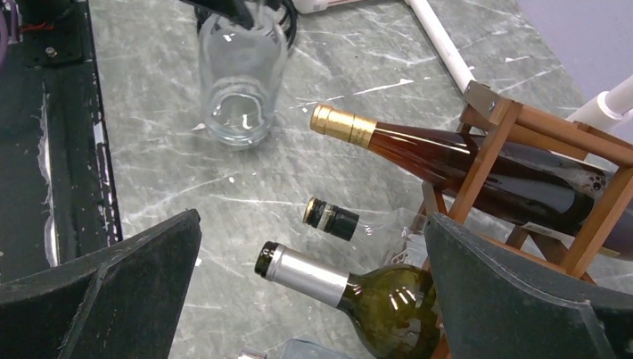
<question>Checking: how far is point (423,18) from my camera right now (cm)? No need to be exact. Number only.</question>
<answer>62</answer>
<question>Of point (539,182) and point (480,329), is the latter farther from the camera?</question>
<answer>no</answer>
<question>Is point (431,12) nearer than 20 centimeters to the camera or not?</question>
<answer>no</answer>
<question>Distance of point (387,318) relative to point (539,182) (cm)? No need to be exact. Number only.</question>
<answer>18</answer>
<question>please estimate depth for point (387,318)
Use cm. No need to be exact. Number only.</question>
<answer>27</answer>
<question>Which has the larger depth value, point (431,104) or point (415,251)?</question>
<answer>point (431,104)</answer>
